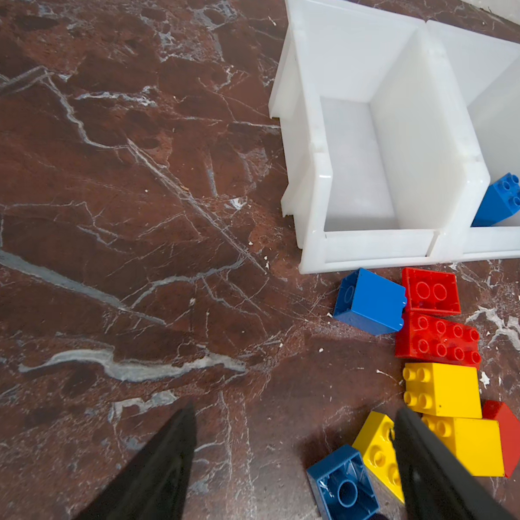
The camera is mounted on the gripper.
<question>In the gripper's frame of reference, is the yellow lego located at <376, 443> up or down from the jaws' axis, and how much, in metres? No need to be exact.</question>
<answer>down by 0.10</answer>
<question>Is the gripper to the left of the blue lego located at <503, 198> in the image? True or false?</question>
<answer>True</answer>
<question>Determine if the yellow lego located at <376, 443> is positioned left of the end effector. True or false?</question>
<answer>False</answer>
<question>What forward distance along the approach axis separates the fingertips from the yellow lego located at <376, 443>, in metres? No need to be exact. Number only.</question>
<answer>0.06</answer>
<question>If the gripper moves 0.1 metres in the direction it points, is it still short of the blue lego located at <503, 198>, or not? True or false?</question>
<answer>True</answer>
